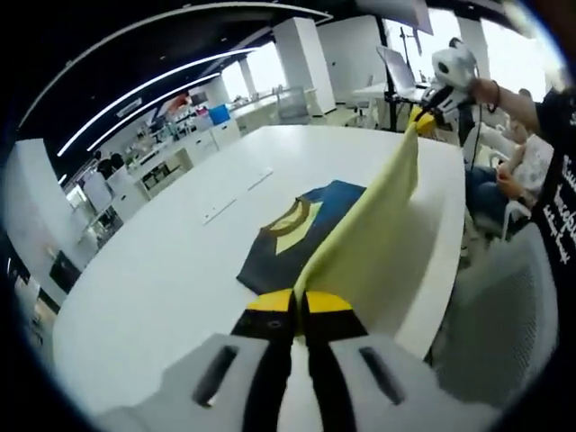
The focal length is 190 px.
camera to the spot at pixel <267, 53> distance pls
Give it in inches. 165.8 inches.
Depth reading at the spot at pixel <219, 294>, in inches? 12.4 inches.
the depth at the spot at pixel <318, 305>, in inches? 3.7 inches.
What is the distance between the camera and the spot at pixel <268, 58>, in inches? 169.6 inches.
